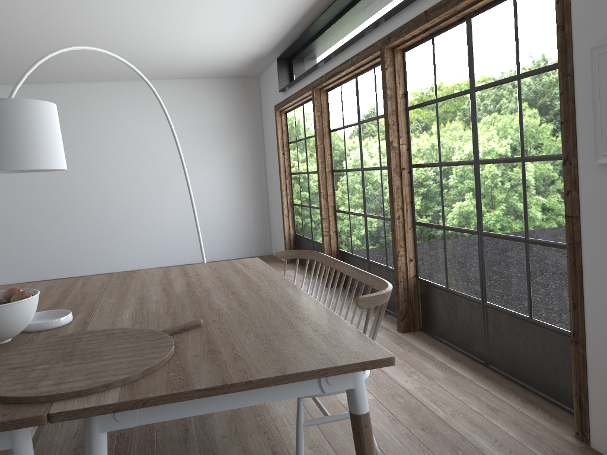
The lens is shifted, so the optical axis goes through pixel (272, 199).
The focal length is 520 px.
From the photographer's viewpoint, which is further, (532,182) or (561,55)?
(532,182)

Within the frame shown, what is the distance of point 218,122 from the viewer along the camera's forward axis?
26.7 feet

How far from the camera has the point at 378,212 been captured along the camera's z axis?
4625 mm

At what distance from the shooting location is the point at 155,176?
7.95 m

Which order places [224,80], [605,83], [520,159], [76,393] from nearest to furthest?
[76,393] → [605,83] → [520,159] → [224,80]

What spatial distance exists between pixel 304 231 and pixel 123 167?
2.95 meters

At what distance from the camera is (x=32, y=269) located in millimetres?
7604

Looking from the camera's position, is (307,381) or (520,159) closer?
(307,381)

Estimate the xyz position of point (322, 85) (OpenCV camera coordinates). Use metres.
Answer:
(0.51, -1.18, 5.44)

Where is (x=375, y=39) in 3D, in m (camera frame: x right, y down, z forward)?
(0.79, -1.24, 4.06)

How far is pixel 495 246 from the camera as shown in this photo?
3.05 m

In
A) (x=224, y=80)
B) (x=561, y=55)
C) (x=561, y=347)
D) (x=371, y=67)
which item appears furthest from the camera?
(x=224, y=80)

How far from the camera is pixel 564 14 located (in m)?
2.23

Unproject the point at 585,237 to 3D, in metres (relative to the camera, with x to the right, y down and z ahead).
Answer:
(1.33, 0.16, 2.23)

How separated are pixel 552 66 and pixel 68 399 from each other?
2.48 m

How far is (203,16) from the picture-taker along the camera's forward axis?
502 cm

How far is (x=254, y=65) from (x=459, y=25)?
4.53 m

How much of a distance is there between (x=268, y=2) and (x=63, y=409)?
13.6ft

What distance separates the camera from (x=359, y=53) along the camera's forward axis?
172 inches

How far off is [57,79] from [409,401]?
6.53m

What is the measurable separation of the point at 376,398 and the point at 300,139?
14.2 ft

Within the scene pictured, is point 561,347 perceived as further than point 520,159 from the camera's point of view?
No

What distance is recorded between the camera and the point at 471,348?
11.1ft
